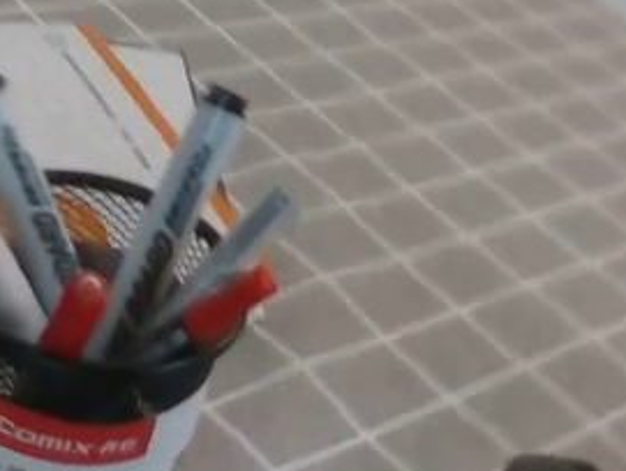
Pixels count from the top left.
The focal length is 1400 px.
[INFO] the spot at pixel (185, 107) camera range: 655 millimetres
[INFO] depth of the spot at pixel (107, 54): 629 millimetres
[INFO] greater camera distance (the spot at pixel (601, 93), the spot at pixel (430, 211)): the spot at pixel (601, 93)
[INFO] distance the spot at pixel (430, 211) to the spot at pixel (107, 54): 164 millimetres
